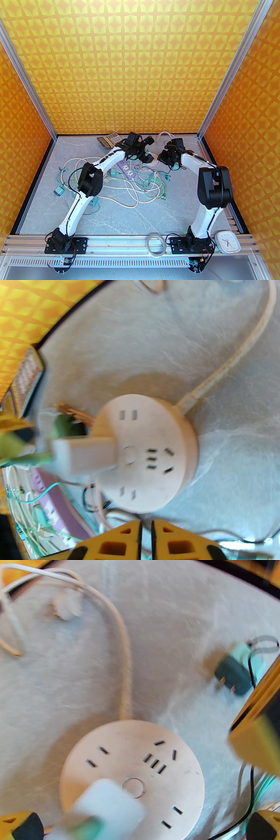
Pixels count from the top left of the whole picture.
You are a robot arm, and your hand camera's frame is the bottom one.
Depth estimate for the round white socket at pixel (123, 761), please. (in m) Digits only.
0.166
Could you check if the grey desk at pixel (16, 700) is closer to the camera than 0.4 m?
yep
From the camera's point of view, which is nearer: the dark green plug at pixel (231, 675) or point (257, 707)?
point (257, 707)
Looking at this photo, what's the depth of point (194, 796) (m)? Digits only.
0.158
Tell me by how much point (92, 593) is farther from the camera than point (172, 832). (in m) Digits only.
0.139
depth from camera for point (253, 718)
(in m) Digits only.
0.096
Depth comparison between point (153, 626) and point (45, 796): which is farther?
point (153, 626)
